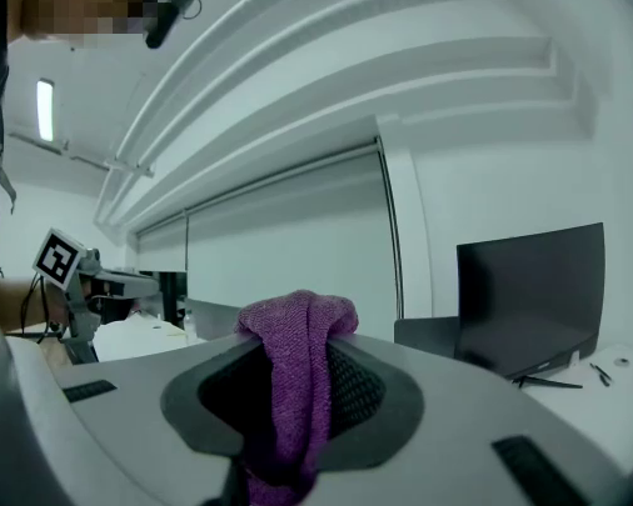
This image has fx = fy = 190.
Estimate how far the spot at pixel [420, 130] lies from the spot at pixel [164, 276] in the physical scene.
Approx. 270.9 cm
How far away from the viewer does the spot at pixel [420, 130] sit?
Approx. 61.7 cm
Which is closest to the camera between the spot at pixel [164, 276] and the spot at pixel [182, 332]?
The spot at pixel [182, 332]
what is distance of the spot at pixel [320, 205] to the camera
Approx. 100.0 cm
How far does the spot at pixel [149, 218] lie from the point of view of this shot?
Approx. 166.7 cm
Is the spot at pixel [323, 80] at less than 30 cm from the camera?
No
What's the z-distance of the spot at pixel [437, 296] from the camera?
Approx. 60.2 cm
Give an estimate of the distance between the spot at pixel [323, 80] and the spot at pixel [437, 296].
Approx. 101.2 cm
